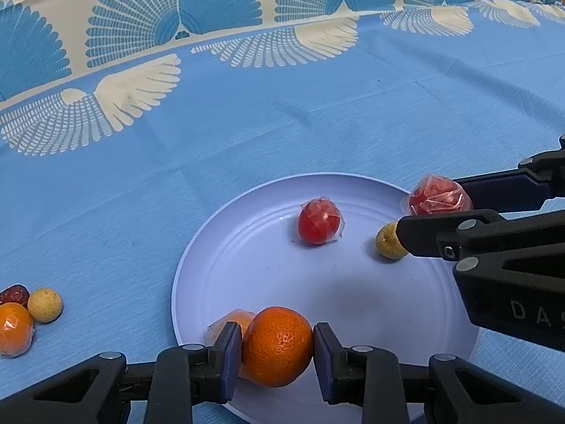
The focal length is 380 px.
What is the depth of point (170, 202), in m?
0.326
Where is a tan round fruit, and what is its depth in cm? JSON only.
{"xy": [46, 304], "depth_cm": 24.0}
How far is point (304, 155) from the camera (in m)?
0.354
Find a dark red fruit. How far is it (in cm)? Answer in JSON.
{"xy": [17, 293], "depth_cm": 24.8}
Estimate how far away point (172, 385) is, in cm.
8.4
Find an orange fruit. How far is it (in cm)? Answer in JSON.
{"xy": [277, 343], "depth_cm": 14.7}
